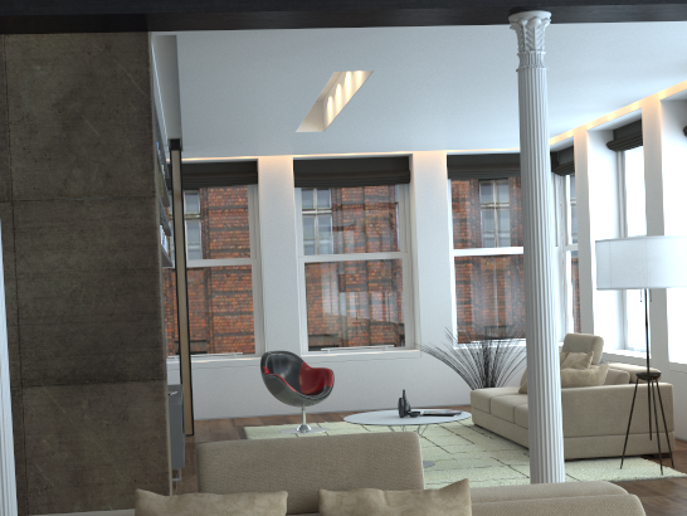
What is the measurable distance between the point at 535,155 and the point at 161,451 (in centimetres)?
259

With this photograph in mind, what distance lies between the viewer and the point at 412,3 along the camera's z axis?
19.3 feet

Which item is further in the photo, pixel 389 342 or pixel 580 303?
pixel 389 342

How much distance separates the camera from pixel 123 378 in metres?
6.05

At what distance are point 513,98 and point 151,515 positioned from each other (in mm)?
6717

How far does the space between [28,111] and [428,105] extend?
445cm

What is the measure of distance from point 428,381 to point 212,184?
3453 mm

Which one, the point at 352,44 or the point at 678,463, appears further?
the point at 678,463

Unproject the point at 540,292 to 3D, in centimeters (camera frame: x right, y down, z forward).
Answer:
(106, 19, 606)

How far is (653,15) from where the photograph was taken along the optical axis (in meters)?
6.33

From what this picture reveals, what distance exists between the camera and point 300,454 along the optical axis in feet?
12.6

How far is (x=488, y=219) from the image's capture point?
1371 centimetres

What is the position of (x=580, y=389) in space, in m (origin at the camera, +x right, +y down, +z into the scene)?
(1.85, 1.03, 8.75)

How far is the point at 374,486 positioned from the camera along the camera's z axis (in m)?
3.83

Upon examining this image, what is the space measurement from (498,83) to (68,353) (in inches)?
171

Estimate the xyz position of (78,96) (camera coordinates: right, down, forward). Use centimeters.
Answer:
(-144, -88, 606)

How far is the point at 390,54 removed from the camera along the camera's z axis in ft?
24.7

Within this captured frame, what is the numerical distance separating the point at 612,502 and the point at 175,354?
9.66m

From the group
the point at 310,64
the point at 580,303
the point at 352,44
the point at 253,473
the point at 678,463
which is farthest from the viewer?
the point at 580,303

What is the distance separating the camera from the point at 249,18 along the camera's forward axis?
591 centimetres

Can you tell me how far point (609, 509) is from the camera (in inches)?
153

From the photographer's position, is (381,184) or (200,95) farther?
(381,184)

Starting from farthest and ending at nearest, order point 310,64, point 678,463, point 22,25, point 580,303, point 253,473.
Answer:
point 580,303 → point 678,463 → point 310,64 → point 22,25 → point 253,473
